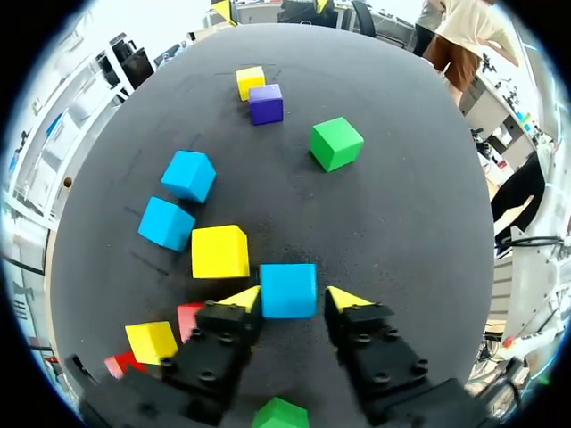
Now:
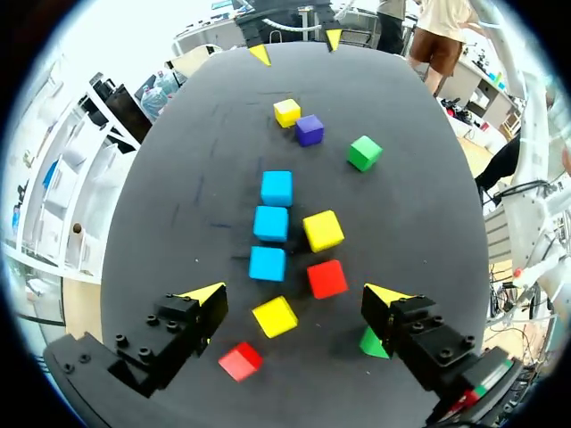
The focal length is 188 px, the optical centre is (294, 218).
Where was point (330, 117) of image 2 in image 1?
[308, 94]
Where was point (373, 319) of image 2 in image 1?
on the gripper
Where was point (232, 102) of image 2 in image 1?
[206, 72]
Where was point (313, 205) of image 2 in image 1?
[229, 208]
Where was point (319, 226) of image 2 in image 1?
[209, 246]
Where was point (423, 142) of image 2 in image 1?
[435, 150]
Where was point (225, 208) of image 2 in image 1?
[142, 192]
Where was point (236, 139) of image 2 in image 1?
[186, 111]
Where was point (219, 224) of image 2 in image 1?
[131, 210]
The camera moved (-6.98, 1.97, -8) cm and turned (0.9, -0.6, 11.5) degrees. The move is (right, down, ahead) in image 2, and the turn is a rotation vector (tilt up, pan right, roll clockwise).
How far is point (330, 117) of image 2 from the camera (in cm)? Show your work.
Match in image 1: (308, 94)
Lens distortion: too large to triangulate
Depth ~ 27.2 cm
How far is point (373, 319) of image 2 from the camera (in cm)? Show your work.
Match in image 1: it moves with the camera, so can't triangulate
Depth ~ 8.3 cm
